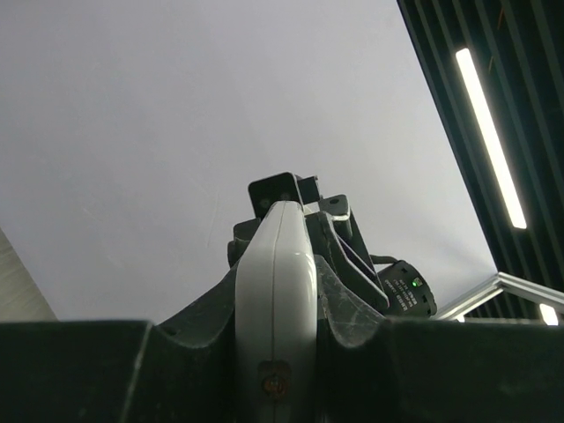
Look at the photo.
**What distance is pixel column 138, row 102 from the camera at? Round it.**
29 inches from the camera.

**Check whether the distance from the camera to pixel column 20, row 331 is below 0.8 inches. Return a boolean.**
false

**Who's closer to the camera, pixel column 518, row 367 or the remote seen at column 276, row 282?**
Pixel column 518, row 367 is in front.

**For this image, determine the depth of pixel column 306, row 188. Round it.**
It's roughly 13 inches from the lens.

